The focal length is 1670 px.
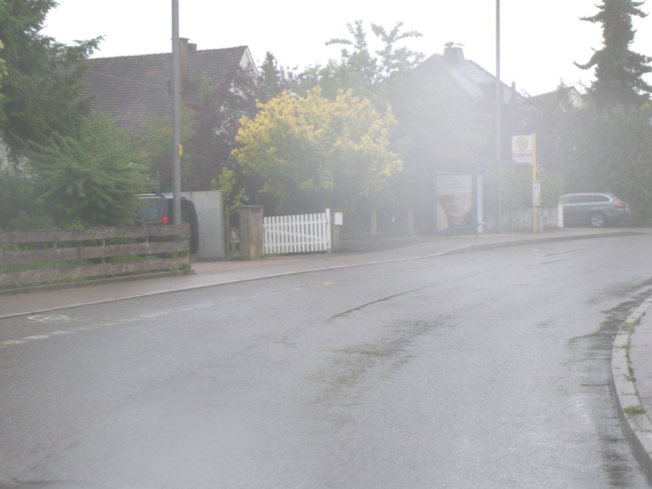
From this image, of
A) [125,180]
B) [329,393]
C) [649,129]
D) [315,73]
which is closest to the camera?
[329,393]

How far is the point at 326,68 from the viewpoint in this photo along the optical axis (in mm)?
48122

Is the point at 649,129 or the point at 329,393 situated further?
the point at 649,129

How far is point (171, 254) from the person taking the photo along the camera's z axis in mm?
31519

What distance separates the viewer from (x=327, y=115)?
45.8 metres

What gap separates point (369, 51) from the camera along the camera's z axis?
166 ft

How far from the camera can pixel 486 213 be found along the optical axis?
170ft

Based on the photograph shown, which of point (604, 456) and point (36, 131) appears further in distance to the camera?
point (36, 131)

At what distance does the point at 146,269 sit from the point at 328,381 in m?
15.3

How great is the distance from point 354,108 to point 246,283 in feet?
58.2

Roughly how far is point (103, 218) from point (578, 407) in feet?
57.0

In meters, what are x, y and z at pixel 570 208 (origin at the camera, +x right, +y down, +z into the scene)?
(9.15, -1.34, 62.72)

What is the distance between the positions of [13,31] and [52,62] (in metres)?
1.90

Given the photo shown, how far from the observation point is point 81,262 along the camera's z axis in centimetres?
2658

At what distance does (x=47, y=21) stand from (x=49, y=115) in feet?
5.56

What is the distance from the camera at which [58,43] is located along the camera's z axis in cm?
3028

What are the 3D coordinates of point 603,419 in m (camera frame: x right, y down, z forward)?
(2.00, 1.25, 12.15)

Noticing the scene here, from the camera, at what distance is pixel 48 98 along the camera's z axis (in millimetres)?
30138

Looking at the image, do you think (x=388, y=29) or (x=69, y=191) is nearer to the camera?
(x=69, y=191)

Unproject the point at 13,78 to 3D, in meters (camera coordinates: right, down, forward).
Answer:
(-4.92, -2.59, 26.19)

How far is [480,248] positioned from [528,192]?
44.3ft

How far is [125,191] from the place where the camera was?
28699 mm

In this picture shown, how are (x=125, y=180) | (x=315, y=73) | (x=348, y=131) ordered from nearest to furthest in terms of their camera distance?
(x=125, y=180) < (x=348, y=131) < (x=315, y=73)
